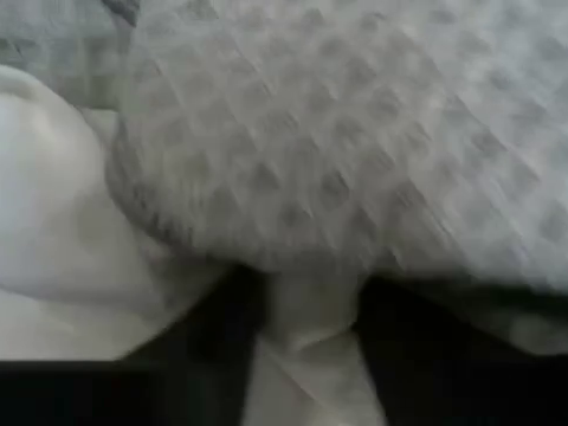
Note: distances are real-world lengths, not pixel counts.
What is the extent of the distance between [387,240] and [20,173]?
9.4 cm

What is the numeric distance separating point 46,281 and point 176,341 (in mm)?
62

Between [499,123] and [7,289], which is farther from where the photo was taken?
[7,289]

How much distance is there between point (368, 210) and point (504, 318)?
0.134 ft

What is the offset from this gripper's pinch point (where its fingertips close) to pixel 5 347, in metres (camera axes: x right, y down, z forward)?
(-0.090, 0.022, 0.002)

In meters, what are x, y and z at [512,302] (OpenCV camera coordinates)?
(0.052, 0.020, 0.089)

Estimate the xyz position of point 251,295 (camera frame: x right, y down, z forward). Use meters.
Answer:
(-0.008, 0.020, 0.092)

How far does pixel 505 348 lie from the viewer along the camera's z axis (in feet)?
0.21

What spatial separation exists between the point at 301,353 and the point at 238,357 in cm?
3.2

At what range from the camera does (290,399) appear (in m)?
0.11

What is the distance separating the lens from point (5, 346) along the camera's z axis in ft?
0.36

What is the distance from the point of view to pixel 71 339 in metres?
0.11

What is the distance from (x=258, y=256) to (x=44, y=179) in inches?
2.39

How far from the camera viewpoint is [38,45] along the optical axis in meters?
0.09

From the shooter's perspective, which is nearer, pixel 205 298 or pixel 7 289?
pixel 205 298

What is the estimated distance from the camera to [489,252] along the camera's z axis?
0.255 ft

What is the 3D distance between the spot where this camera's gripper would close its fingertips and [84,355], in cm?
6.8

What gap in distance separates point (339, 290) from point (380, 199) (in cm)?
3.0

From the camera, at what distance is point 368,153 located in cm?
8.2

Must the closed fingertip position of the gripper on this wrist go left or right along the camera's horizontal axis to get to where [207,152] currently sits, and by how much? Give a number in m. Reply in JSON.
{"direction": "left", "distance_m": 0.024}

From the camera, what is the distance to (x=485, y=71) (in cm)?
8.6

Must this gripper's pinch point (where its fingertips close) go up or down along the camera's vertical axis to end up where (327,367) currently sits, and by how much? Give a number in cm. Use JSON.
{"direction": "down", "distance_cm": 2.3}

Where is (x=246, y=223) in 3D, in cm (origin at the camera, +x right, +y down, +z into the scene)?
(-0.9, 0.2, 8.8)

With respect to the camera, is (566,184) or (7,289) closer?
(566,184)

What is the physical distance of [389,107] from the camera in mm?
83
